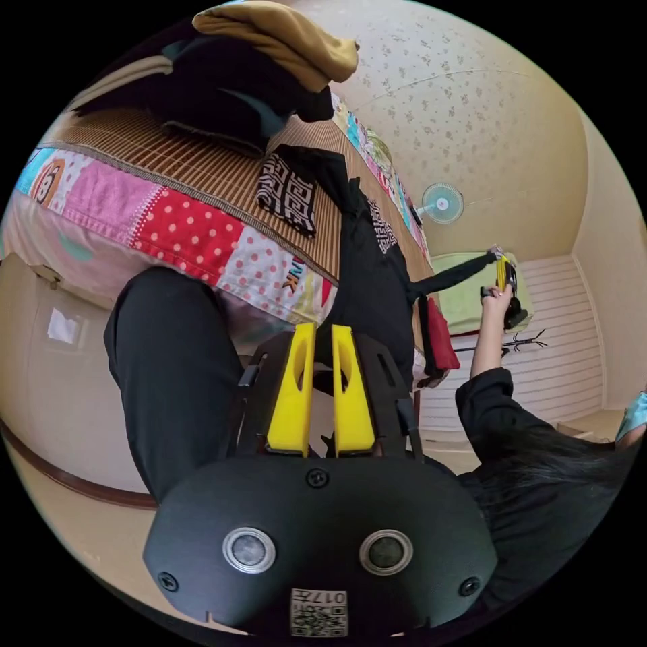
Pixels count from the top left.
### Determine whether the spot at pixel x=219, y=213 is positioned at a distance of less than 30 centimetres from the camera.
Yes

### i need the depth for the spot at pixel x=193, y=247
Use centimeters.
16.2 centimetres

### From the camera's point of view, which is nearer: the spot at pixel x=304, y=197 or the spot at pixel x=227, y=232?
The spot at pixel x=227, y=232

### Say how much deeper the spot at pixel x=473, y=193 sits than the spot at pixel x=329, y=158. Use centimeters.
84.4 centimetres

